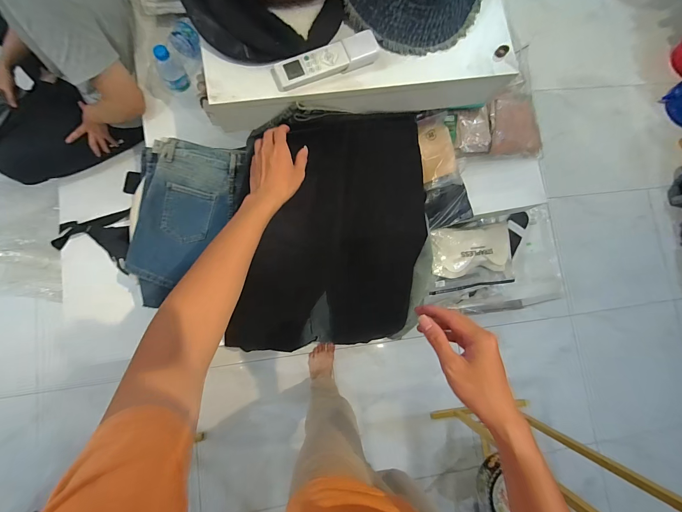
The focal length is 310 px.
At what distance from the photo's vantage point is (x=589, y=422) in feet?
4.636

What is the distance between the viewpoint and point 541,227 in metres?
1.194

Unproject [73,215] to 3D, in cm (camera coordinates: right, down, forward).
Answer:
(-91.8, -13.9, 105.3)

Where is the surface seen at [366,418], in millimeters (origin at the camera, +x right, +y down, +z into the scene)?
(112, 719, 1354)

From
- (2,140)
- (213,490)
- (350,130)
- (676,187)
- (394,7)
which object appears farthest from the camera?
(676,187)

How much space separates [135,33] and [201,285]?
90.8 cm

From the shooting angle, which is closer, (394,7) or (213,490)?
(394,7)

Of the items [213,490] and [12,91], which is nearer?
[12,91]

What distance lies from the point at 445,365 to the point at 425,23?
59.8 centimetres

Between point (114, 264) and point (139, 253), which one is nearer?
point (139, 253)

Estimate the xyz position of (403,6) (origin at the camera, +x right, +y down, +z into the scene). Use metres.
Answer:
(0.111, -0.445, 0.548)

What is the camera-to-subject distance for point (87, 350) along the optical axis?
1.021m

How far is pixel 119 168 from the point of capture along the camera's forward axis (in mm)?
1062

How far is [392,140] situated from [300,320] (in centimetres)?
59.2

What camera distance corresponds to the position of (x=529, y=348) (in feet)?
4.904

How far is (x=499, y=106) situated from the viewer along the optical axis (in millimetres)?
840

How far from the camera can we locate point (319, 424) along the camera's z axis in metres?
0.690

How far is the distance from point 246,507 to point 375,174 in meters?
1.334

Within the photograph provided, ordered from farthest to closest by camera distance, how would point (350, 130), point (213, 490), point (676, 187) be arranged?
point (676, 187), point (213, 490), point (350, 130)

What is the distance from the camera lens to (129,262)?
2.445 feet

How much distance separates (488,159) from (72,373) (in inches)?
56.96

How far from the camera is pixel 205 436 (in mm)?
1245

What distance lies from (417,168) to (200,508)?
1.449 metres
